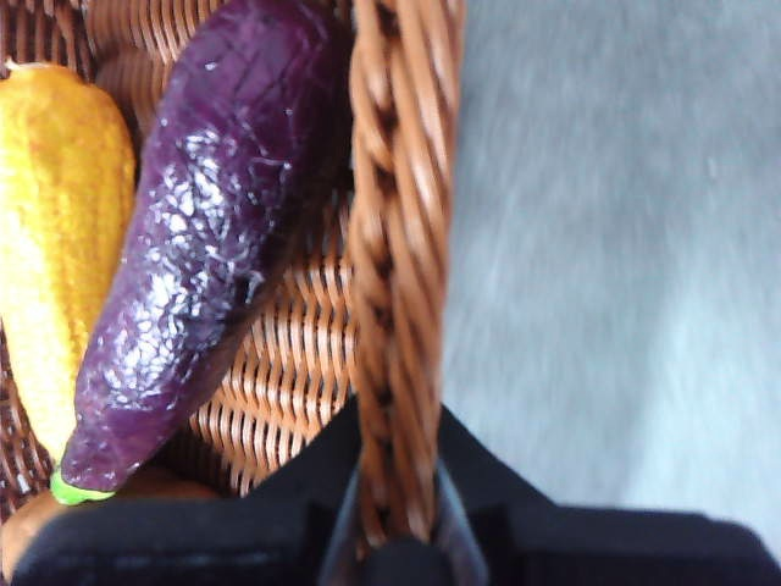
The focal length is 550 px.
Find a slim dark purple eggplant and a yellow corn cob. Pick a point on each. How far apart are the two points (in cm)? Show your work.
Slim dark purple eggplant: pixel (245, 151), depth ≈ 12.4 cm
Yellow corn cob: pixel (66, 151), depth ≈ 17.1 cm
Offset across the image ≈ 7.0 cm
Depth offset = 17.1 - 12.4 = 4.7 cm
Straight-line distance = sqrt(offset across the image^2 + depth offset^2) = sqrt(7.0^2 + 4.7^2) = 8.4 cm
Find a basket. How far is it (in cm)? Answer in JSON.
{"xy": [375, 281], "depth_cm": 9.4}
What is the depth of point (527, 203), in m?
0.176
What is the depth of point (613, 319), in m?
0.173
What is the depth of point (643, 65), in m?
0.156
